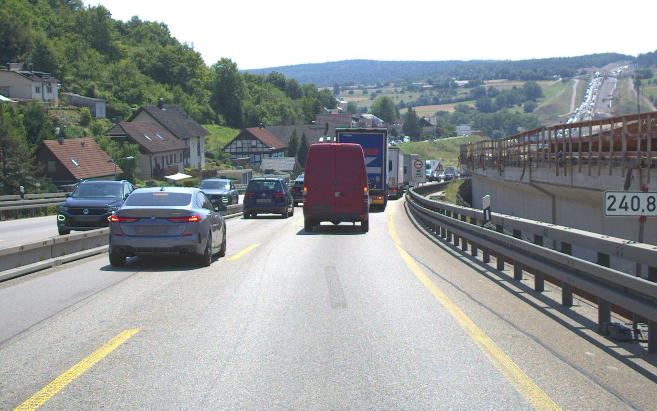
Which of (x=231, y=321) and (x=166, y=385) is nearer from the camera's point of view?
(x=166, y=385)

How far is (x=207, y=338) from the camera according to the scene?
11520 mm

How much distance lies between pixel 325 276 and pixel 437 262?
3.81m

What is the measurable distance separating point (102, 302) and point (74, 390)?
6191mm

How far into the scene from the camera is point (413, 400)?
8.34 meters

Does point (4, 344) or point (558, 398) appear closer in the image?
point (558, 398)

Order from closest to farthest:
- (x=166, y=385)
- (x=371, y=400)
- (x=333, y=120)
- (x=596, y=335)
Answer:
1. (x=371, y=400)
2. (x=166, y=385)
3. (x=596, y=335)
4. (x=333, y=120)

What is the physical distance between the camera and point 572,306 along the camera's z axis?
14.5m

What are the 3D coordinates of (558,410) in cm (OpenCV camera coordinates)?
(158, 141, 796)

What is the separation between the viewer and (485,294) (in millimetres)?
16086

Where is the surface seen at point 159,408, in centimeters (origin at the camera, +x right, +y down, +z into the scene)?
(-113, 139, 796)

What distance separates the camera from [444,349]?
35.8 feet

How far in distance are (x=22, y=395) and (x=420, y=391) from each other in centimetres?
292

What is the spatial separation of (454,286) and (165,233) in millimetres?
5387

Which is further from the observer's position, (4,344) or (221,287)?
(221,287)

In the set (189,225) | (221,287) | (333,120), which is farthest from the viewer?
(333,120)

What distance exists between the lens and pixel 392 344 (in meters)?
11.1

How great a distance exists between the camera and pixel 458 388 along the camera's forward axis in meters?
8.76

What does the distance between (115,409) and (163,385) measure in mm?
1008

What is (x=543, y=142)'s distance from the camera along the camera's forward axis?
52.5 m

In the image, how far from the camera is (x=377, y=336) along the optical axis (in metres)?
11.6

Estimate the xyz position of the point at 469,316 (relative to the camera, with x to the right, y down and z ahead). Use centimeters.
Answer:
(164, 130, 1335)

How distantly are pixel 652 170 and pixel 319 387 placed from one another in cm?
2657
